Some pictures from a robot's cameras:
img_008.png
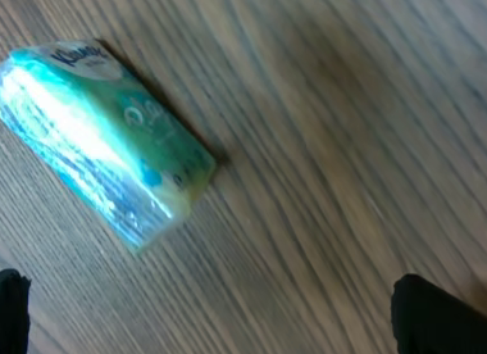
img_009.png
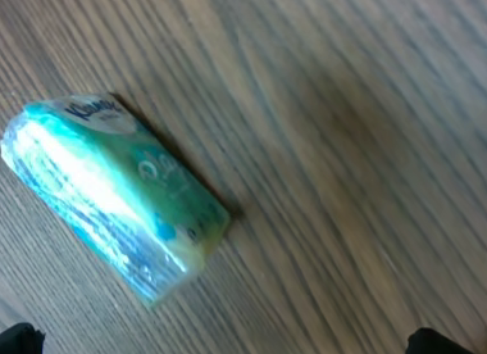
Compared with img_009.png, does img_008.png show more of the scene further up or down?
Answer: Down
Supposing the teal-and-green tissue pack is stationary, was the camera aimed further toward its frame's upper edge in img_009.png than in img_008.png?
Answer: Yes
